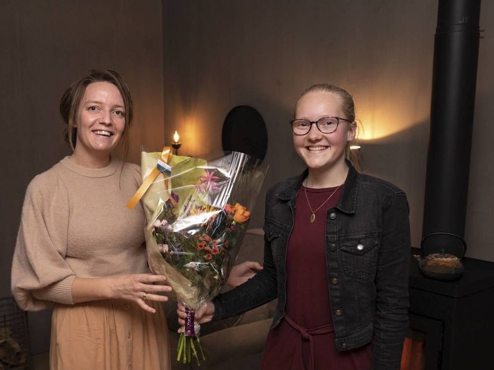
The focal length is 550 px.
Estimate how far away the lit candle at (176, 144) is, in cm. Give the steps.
Endpoints: (177, 131), (175, 154)
Actual size: about 20.1 cm
Apparent size = sqrt((177 - 175)^2 + (154 - 131)^2) = 23 px
Depth = focal length * actual size / apparent size = 550 * 20.1 / 23 = 480.7 cm
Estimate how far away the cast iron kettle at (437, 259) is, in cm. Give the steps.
Endpoints: (413, 255), (464, 255)
Actual size: about 19.9 cm
Apparent size = 464 - 413 = 51 px
Depth = focal length * actual size / apparent size = 550 * 19.9 / 51 = 214.6 cm
